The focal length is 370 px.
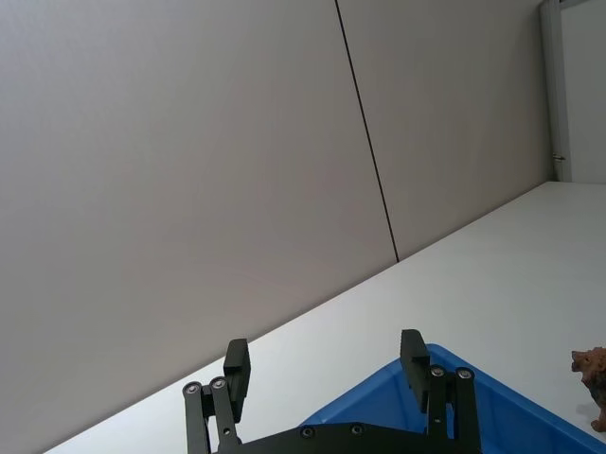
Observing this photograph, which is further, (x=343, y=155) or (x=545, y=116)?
(x=545, y=116)

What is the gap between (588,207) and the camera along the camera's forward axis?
64.4 cm

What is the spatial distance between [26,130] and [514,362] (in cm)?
56.5

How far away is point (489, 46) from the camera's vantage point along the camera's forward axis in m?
0.670

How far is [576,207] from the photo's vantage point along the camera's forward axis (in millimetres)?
657

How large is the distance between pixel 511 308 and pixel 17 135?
23.49 inches

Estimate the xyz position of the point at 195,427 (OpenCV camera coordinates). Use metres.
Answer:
(-0.041, 0.078, 0.139)

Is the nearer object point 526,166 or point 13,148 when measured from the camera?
point 13,148

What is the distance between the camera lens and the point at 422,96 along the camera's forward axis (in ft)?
2.046

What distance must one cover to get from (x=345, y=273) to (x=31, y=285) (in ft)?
1.371

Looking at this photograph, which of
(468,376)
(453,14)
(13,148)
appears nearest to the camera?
(468,376)

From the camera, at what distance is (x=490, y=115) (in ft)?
2.293

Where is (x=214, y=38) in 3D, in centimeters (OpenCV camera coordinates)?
(-11.3, -23.1, 46.7)

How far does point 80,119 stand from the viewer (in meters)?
0.416

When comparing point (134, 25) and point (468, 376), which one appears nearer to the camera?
point (468, 376)

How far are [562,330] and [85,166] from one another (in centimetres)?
56.0

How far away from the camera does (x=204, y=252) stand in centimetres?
49.8

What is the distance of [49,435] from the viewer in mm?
440

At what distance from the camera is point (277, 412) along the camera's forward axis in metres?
0.399

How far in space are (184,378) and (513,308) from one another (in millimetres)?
436

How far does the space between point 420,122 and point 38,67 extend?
0.535m

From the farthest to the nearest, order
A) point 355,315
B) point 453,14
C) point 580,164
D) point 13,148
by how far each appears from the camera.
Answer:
point 580,164, point 453,14, point 355,315, point 13,148

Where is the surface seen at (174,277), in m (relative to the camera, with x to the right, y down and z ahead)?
(-0.169, 0.073, 0.485)
